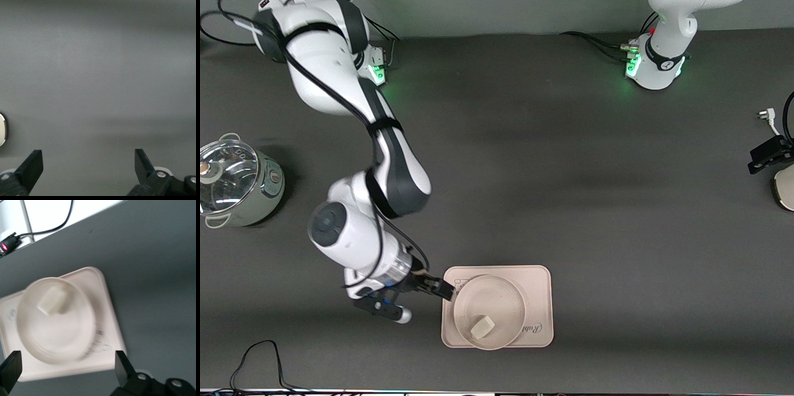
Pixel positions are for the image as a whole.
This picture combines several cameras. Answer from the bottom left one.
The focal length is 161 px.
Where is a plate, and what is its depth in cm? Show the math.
Pixel: (63, 337)
Edge pixels: (55, 278), (55, 363)
Apparent span = 363 - 278 = 85 px
Real span: about 20.6 cm
Depth = focal length * real span / apparent span = 161 * 20.6 / 85 = 39.0 cm
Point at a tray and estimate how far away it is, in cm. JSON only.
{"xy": [101, 293], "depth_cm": 34.8}
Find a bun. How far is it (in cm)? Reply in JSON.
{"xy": [53, 303], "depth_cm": 34.7}
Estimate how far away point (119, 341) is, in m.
0.34
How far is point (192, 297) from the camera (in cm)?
29.4
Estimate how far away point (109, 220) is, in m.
0.34
